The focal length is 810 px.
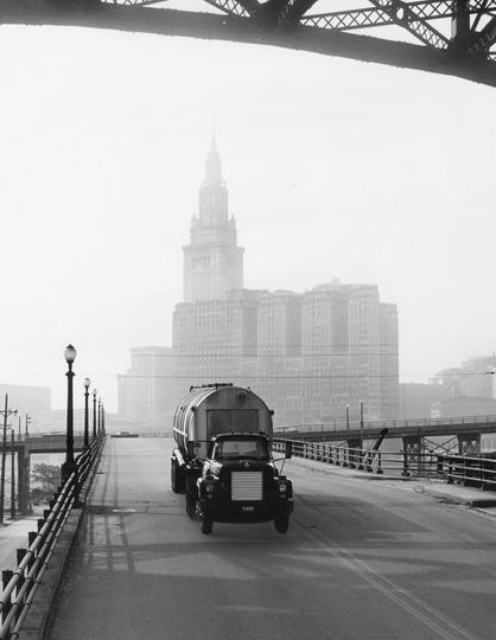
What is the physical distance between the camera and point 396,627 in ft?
34.4

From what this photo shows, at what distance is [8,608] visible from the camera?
304 inches

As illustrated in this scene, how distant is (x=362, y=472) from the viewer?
127ft

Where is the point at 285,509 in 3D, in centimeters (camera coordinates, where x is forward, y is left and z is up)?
(1782, -82, -417)

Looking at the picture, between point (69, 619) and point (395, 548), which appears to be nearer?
point (69, 619)

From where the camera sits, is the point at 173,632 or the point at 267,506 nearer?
the point at 173,632

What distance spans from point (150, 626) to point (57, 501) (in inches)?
193

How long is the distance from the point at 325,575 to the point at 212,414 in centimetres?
1024

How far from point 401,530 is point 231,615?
28.6 ft

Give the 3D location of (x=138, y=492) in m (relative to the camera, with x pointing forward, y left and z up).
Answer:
(28.27, 3.84, -6.04)

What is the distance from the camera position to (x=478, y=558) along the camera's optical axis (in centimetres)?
1538

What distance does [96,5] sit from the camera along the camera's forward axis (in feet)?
31.1

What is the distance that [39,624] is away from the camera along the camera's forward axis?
9.64m

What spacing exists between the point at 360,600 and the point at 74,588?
452 cm

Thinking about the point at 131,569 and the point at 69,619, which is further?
the point at 131,569

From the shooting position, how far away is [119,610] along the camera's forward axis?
37.4 feet

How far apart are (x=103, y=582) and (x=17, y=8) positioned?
8.87m

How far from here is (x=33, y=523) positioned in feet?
257

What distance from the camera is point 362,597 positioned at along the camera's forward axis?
12.2 meters

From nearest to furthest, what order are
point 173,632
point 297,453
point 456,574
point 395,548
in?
1. point 173,632
2. point 456,574
3. point 395,548
4. point 297,453

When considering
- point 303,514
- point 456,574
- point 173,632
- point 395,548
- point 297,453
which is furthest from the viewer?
point 297,453

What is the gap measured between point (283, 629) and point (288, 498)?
302 inches

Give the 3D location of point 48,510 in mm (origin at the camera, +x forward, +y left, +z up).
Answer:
(13693, 3395, -3234)
